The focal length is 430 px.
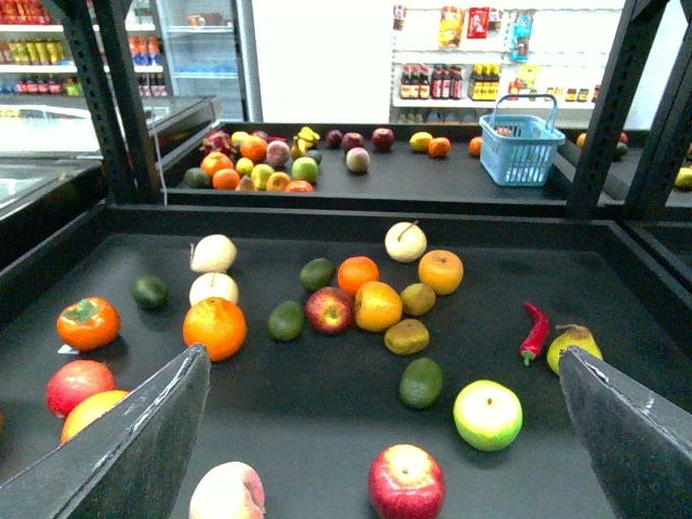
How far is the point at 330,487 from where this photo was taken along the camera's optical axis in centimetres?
50.7

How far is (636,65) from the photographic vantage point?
0.828 meters

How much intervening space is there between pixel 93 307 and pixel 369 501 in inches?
20.55

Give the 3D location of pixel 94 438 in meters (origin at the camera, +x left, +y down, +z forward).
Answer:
(0.040, 0.027, 0.067)

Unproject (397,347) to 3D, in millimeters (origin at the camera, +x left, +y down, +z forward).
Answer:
(-82, 132, 687)

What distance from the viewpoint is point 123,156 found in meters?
1.007

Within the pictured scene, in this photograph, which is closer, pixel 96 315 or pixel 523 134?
pixel 96 315

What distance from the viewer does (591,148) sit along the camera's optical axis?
3.036 ft

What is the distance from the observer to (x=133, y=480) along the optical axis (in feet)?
0.231

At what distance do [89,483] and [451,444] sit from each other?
0.559 m

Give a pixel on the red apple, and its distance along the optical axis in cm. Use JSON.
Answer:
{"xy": [327, 309], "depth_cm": 71.2}

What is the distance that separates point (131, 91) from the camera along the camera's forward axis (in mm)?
946

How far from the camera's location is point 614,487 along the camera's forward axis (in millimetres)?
84

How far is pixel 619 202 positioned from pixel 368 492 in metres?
0.960

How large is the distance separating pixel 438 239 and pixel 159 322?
2.052 ft

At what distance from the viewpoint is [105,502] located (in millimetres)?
64

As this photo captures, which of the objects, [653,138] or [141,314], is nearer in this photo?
[141,314]

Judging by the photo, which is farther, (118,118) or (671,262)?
(118,118)
